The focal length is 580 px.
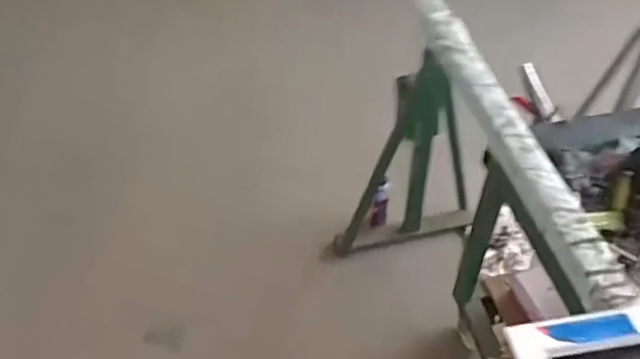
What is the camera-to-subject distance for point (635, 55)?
6.631 ft

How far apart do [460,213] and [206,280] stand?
4.119 ft

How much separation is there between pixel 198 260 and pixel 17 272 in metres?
0.343

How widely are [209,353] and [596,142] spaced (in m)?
0.926

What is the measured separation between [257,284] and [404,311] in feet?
2.088

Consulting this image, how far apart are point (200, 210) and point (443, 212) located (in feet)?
3.918

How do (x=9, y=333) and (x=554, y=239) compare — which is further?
(x=554, y=239)

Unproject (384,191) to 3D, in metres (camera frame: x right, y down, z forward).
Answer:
(0.215, 0.040, 1.919)

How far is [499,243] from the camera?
1885 mm

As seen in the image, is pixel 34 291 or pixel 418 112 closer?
pixel 34 291

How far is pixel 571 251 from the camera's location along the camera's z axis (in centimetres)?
87.0

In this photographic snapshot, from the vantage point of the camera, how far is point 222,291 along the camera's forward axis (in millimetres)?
939

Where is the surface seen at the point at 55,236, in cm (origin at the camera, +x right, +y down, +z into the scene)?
(-28.4, 6.1, 62.1)

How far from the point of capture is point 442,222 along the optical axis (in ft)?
6.413

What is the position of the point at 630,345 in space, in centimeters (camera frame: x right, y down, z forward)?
(31.3, 16.7, 58.4)

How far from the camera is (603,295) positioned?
0.829 meters

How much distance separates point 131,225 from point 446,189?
1255 millimetres

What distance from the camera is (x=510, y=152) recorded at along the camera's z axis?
1005mm

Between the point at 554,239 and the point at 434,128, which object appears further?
the point at 434,128

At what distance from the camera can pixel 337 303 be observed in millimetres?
1527

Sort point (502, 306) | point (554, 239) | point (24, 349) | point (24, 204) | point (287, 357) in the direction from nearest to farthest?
point (24, 204) < point (24, 349) < point (554, 239) < point (287, 357) < point (502, 306)

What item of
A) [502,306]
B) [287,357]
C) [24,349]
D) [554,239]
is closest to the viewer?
[24,349]

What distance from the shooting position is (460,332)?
1.611 metres
